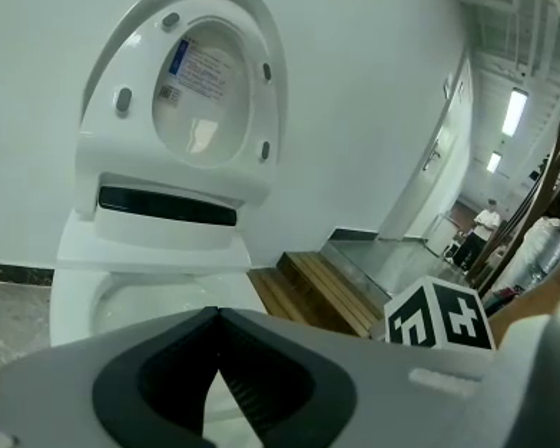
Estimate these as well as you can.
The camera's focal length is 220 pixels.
how much farther the surface at (x=330, y=161) is than the surface at (x=80, y=146) (metres): 0.788
range the surface at (x=330, y=161) to the surface at (x=348, y=251) (metres): 0.721
nearer of the surface at (x=348, y=251) and the surface at (x=186, y=39): surface at (x=186, y=39)
